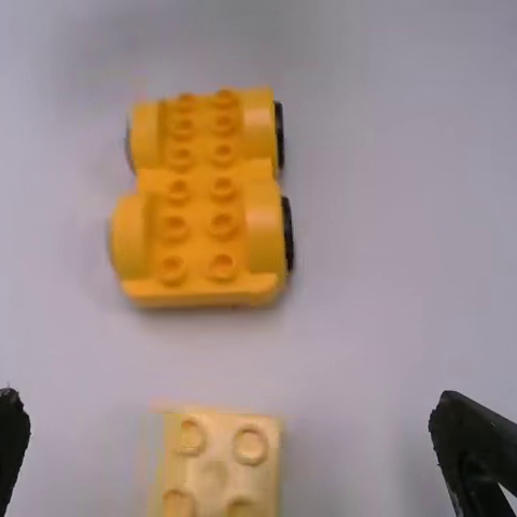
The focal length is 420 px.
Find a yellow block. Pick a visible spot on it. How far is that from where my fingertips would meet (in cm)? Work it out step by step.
Where the fingertips would meet: pixel (226, 415), depth ~ 9.5 cm
Yellow block: pixel (218, 464), depth ~ 10.5 cm
Forward = object depth - fingertip depth = 10.5 - 9.5 = 1.0 cm
Right of the fingertips ~ -0.2 cm
Down from the fingertips ~ 1.6 cm
Total distance = sqrt(forward**2 + right**2 + down**2) = sqrt(1.0**2 + (-0.2)**2 + 1.6**2) = 1.9 cm
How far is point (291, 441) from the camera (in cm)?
12.5
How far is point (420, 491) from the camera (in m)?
0.114
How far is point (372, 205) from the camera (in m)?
0.163
